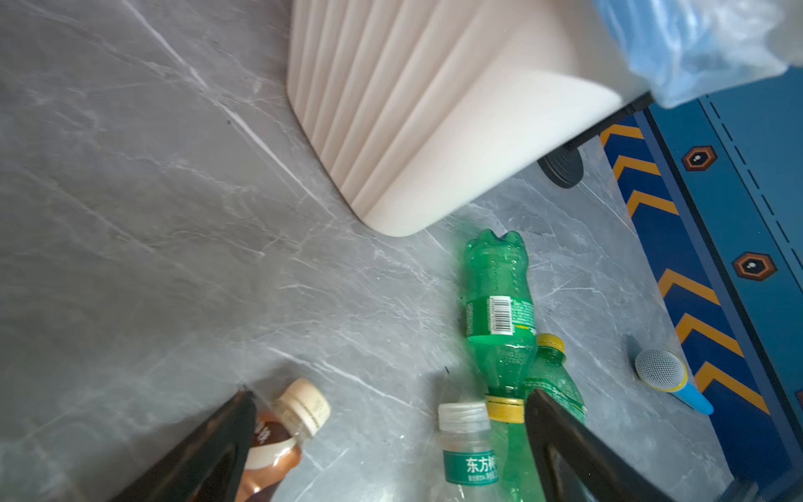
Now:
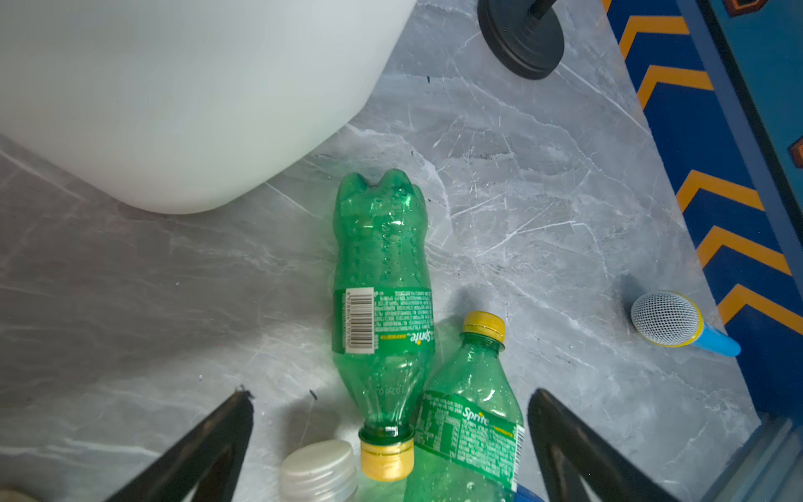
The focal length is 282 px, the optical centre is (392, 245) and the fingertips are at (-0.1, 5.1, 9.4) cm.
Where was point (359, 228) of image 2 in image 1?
[496, 261]
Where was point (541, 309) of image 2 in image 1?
[577, 346]
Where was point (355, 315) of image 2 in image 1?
[498, 311]
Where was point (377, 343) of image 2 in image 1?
[514, 329]
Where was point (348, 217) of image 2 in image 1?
[487, 254]
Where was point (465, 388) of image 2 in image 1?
[551, 376]
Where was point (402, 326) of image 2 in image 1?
[526, 322]
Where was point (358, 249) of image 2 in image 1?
[496, 273]
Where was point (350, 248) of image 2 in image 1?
[490, 272]
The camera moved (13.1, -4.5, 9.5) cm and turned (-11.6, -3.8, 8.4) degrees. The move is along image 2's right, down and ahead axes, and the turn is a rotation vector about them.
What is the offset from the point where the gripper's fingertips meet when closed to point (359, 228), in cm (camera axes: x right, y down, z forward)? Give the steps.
Same point in image 1: (496, 261)
Lens distortion: small
With the camera's turn undone = (496, 261) rotated by (11.6, 3.8, -8.4) degrees = (517, 186)
Parallax in x = 517 − 359 = 158 px
Pixels from centre = 517 − 392 = 125 px
Depth = (focal length × move right − pixels from centre × move ahead) / parallax = (282 × 13.1 − 125 × 9.5) / 158 = (3694.2 − 1187.5) / 158 = 2506.7 / 158 = 15.9 cm
Right of the camera = (x − centre x) × depth / focal length = (359 − 392) × 15.9 / 282 = -1.9 cm
Down from the camera = (y − centre y) × depth / focal length = (228 − 245) × 15.9 / 282 = -1.0 cm
From the fingertips = (right, down, depth) − fingertips = (-1.9, -1.0, 15.9) − (-0.1, 5.1, 9.4) = (-1.8, -6.1, 6.5) cm
Would closing now pinch that exact spot? no
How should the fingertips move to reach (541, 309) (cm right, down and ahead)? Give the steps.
Same point in image 1: (577, 346)
Lens distortion: small
With the camera's turn undone = (577, 346) rotated by (11.6, 3.8, -8.4) degrees = (605, 260)
Parallax in x = 605 − 541 = 64 px
Pixels from centre = 605 − 392 = 213 px
Depth = (focal length × move right − pixels from centre × move ahead) / parallax = (282 × 13.1 − 213 × 9.5) / 64 = (3694.2 − 2023.5) / 64 = 1670.7 / 64 = 26.1 cm
Right of the camera ≈ 13.9 cm
Down from the camera ≈ 5.5 cm
From the fingertips = (right, down, depth) − fingertips = (13.9, 5.5, 26.1) − (-0.1, 5.1, 9.4) = (14.0, 0.4, 16.7) cm
Would closing now pinch that exact spot? no
